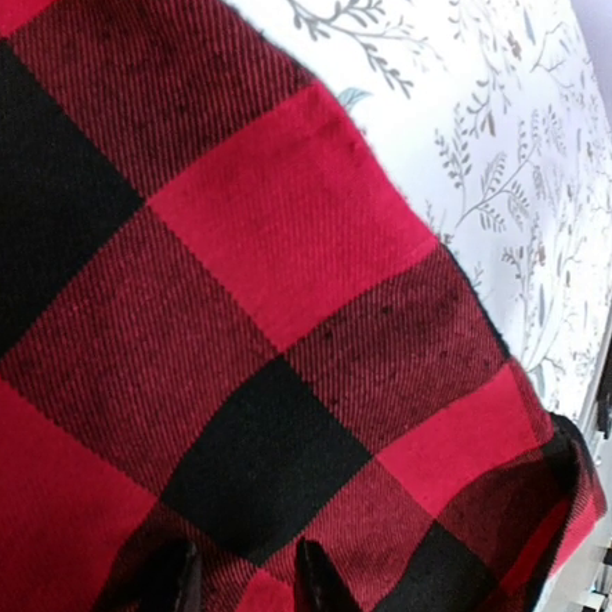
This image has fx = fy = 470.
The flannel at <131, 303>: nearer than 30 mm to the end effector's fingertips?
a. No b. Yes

a

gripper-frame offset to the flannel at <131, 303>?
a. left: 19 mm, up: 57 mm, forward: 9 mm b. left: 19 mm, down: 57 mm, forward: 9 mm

a

